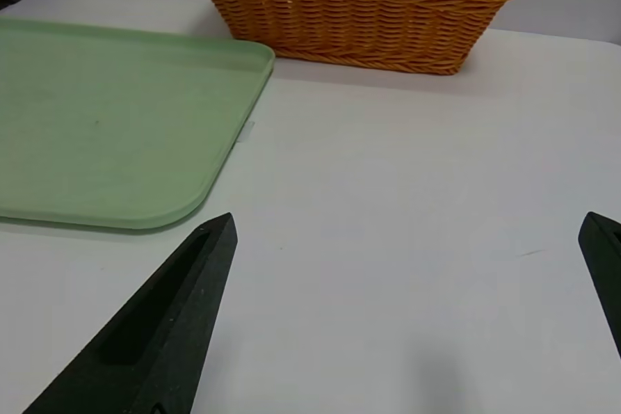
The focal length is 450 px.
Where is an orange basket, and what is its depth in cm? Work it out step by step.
Pixel: (408, 33)
Edge pixels: (232, 34), (480, 34)
Size in pixels = 480 − 232 = 248 px
Real size ≈ 23.6 cm
Depth = focal length × real size / size in pixels = 450 × 23.6 / 248 = 42.8 cm
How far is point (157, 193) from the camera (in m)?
0.271
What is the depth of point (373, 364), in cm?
19.7
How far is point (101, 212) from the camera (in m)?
0.254
